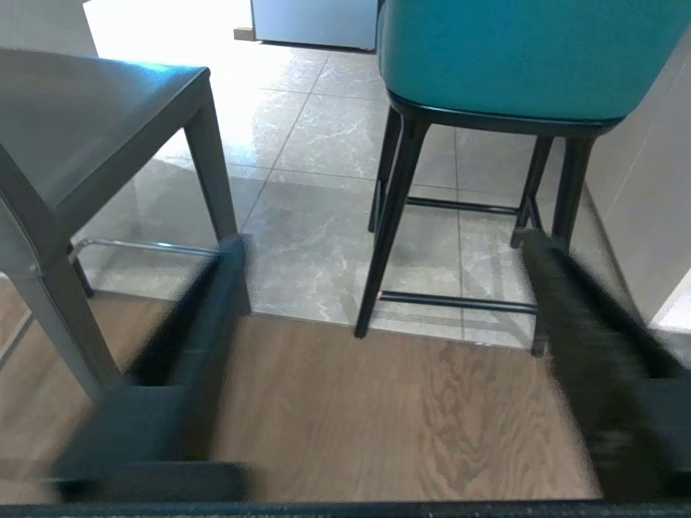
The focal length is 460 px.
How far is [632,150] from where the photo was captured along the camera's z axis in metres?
1.065

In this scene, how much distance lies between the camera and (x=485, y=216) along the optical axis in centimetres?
132.0

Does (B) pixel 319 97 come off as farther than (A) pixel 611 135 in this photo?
Yes

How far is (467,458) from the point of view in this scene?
825 mm

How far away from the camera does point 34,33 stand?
110.1 centimetres

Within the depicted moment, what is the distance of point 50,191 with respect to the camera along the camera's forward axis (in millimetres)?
453

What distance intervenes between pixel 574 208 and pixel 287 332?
2.015 feet

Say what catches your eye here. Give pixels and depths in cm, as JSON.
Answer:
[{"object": "teal stool", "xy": [520, 50], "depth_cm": 56.2}, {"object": "grey stool", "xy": [30, 130], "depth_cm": 53.5}]

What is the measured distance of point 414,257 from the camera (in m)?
1.196

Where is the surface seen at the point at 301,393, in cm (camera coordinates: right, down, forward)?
(-8.7, 26.4, 91.5)

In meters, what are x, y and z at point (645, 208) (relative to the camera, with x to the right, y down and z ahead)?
(0.640, -0.107, 0.979)

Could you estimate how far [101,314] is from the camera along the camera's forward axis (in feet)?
3.433

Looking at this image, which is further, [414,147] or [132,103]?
[414,147]

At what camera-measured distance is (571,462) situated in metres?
0.826

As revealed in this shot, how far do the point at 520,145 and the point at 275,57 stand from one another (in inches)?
45.52

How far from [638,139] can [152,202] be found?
1.258 meters

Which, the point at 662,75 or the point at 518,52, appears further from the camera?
the point at 662,75

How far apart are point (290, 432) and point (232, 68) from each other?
5.456ft
